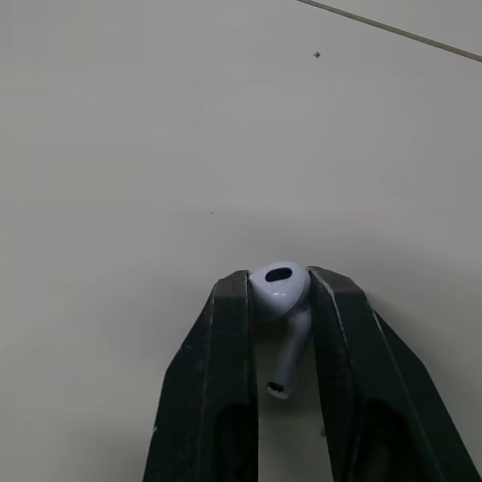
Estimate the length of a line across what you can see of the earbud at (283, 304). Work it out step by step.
Physical size ≈ 2.6 cm
Opposite edges: (276, 262), (296, 378)
Size in pixels = √((296 - 276)² + (378 - 262)²) = 118 px
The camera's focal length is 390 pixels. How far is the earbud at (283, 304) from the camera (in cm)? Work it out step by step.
Distance from the camera = focal length · physical size / size in pixels = 390 · 2.6 / 118 = 8.6 cm
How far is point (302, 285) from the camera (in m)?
0.088
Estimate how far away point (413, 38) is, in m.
0.140
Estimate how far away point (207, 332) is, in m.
0.069
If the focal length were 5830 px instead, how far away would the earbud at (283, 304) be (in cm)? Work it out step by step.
Distance from the camera = focal length · physical size / size in pixels = 5830 · 2.6 / 118 = 128.5 cm
